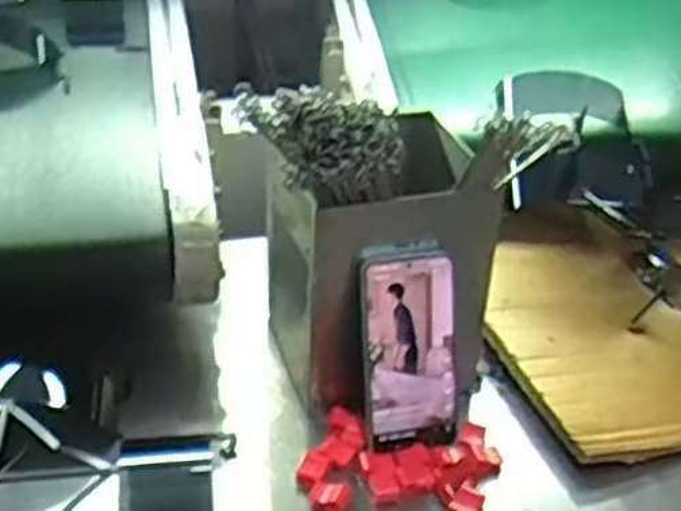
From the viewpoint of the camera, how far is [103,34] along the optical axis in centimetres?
101.6

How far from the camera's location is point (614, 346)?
877mm

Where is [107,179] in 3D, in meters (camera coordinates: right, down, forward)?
(-0.212, -0.070, 0.854)

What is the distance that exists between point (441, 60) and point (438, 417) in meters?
0.673

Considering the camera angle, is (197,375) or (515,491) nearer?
(515,491)

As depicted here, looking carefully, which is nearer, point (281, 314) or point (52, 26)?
point (281, 314)

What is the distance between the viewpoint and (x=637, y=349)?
876mm

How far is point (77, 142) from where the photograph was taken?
2.917 ft

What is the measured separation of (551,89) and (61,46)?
0.526 m

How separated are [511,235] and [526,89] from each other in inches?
6.48

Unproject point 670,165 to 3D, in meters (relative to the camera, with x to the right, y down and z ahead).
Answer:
(0.367, -0.100, 1.049)

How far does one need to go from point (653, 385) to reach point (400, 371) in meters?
0.247

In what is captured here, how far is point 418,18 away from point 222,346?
0.521 m

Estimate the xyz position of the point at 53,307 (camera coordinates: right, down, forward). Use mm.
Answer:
(-239, 43, 780)

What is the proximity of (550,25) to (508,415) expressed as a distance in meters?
0.577

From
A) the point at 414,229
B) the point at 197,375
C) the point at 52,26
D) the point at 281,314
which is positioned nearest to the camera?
the point at 414,229

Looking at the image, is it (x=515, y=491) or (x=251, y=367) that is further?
(x=251, y=367)

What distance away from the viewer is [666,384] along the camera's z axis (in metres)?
0.830

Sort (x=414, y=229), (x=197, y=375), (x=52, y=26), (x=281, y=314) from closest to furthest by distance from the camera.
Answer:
(x=414, y=229) → (x=197, y=375) → (x=281, y=314) → (x=52, y=26)

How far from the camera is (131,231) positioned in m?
0.809

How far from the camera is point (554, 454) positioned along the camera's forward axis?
29.67 inches

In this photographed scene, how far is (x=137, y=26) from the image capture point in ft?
3.535

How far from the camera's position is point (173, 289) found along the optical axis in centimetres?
80.6
